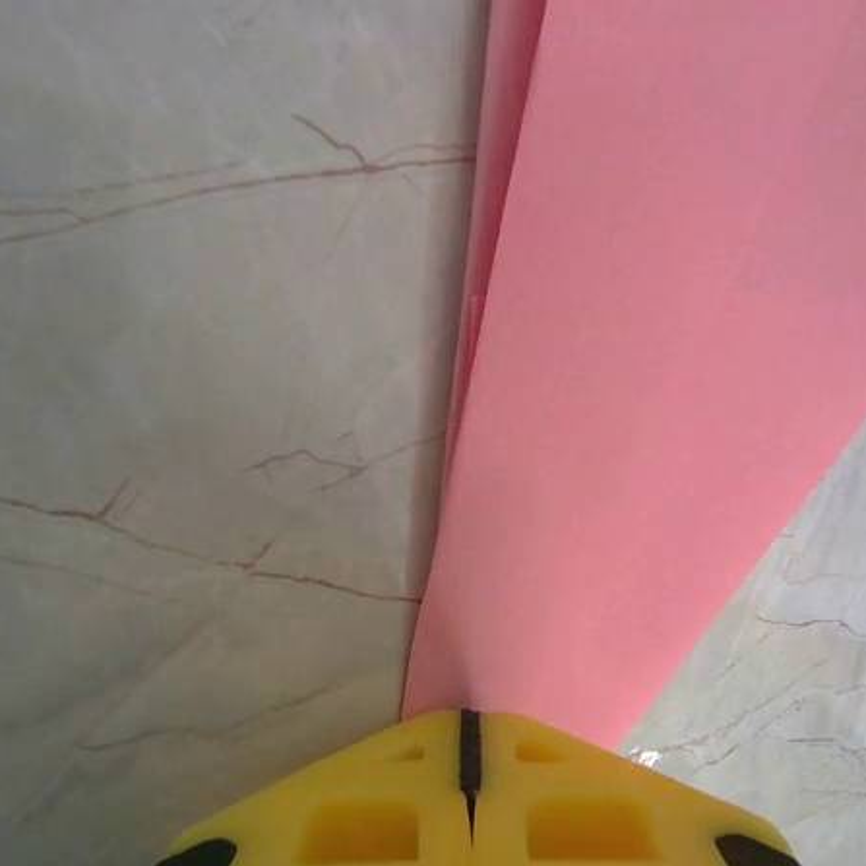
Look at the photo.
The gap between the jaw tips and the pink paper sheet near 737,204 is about 7.8 cm.
